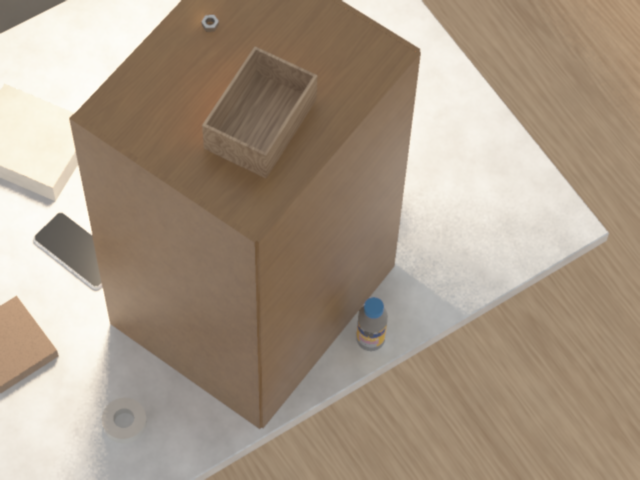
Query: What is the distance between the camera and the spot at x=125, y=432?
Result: 2.75 m, roughly.
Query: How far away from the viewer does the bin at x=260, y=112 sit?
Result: Looks like 2.31 m.
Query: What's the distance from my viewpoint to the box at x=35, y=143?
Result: I'd say 2.95 m.
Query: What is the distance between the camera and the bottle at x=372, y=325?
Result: 2.76 m or so.
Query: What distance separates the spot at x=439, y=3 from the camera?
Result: About 3.96 m from the camera.
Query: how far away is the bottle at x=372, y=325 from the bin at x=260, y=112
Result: Close to 0.56 m.
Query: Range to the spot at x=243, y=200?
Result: Roughly 2.25 m from the viewpoint.
